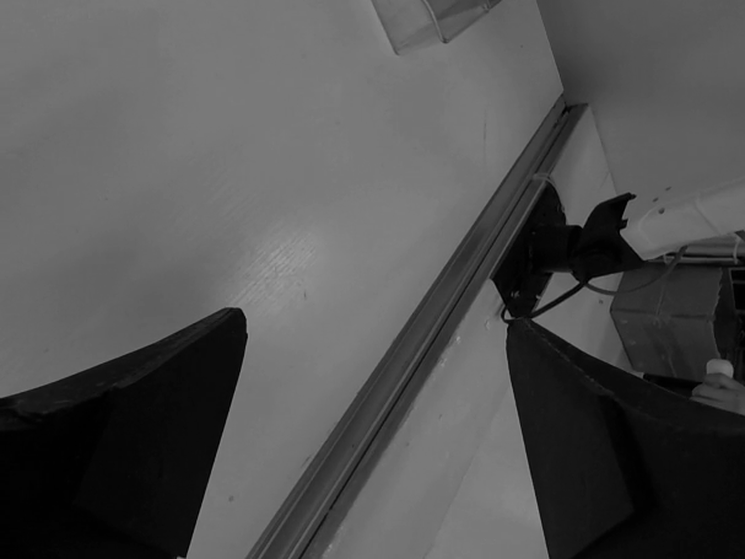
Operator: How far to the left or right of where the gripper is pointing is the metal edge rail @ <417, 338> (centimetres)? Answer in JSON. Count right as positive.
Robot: {"right_cm": 3.0}
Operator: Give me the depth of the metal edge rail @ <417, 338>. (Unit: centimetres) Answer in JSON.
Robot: {"estimate_cm": 50.0}
